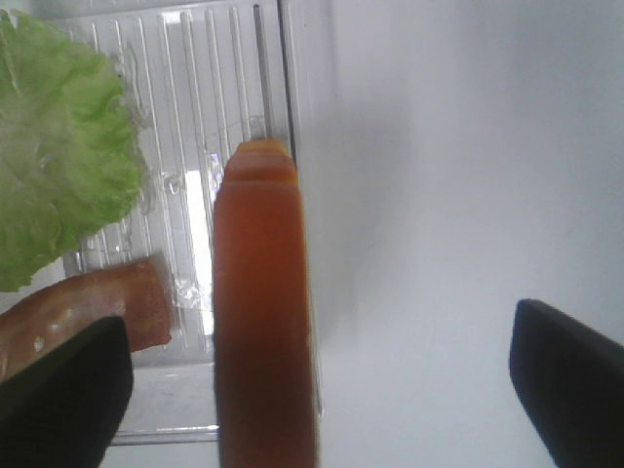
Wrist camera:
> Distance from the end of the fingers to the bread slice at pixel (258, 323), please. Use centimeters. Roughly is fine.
3
